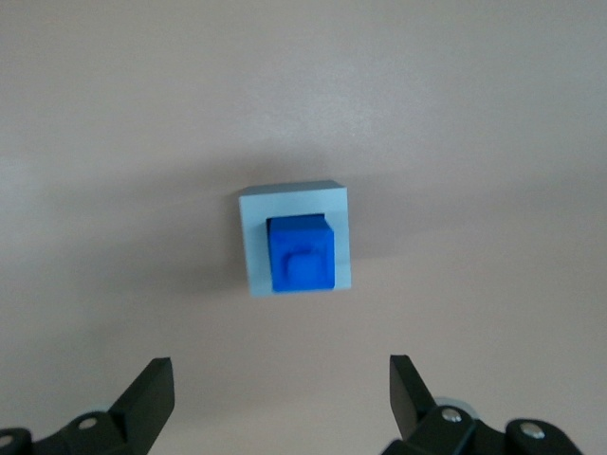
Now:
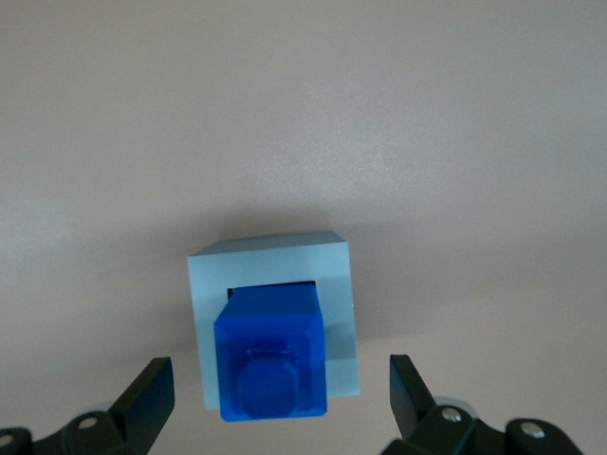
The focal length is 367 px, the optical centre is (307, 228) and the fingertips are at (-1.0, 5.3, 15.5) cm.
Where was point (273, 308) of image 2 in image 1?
[303, 227]
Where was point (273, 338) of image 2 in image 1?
[306, 243]
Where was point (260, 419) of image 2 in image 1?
[299, 287]
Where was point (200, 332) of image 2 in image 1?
[248, 248]
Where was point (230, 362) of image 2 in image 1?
[280, 257]
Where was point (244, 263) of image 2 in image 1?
[277, 201]
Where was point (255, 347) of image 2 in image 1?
[295, 249]
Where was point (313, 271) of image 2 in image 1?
[323, 207]
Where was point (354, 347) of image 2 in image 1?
[349, 258]
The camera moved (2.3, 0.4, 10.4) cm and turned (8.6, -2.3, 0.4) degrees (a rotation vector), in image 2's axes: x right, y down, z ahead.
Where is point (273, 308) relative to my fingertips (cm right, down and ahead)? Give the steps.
In image 1: (303, 227)
Lens distortion: small
Without the rotation = (303, 227) rotated by (-8.6, 2.3, -0.4) degrees = (318, 282)
Parallax in x = 318 - 273 = 45 px
Pixels from centre = 318 - 307 = 11 px
Depth = (focal length * move right - pixels from centre * move ahead) / parallax = (367 * 2.3 - 11 * 10.4) / 45 = (844.1 - 114.4) / 45 = 729.7 / 45 = 16.2 cm
Right of the camera = (x - centre x) * depth / focal length = (273 - 307) * 16.2 / 367 = -1.5 cm
Down from the camera = (y - centre y) * depth / focal length = (308 - 228) * 16.2 / 367 = 3.5 cm
Offset = (right, down, depth) - fingertips = (-1.5, 3.5, 16.2) - (-1.0, 5.3, 15.5) = (-0.5, -1.8, 0.7) cm
Between the fingers? maybe
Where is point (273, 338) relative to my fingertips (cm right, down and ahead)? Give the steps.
In image 1: (306, 243)
Lens distortion: small
Without the rotation = (306, 243) rotated by (-8.6, 2.3, -0.4) degrees = (321, 299)
Parallax in x = 321 - 273 = 48 px
Pixels from centre = 321 - 307 = 14 px
Depth = (focal length * move right - pixels from centre * move ahead) / parallax = (367 * 2.3 - 14 * 10.4) / 48 = (844.1 - 145.6) / 48 = 698.5 / 48 = 14.6 cm
Right of the camera = (x - centre x) * depth / focal length = (273 - 307) * 14.6 / 367 = -1.4 cm
Down from the camera = (y - centre y) * depth / focal length = (338 - 228) * 14.6 / 367 = 4.4 cm
Offset = (right, down, depth) - fingertips = (-1.4, 4.4, 14.6) - (-1.0, 5.3, 15.5) = (-0.4, -0.9, -0.9) cm
Between the fingers? maybe
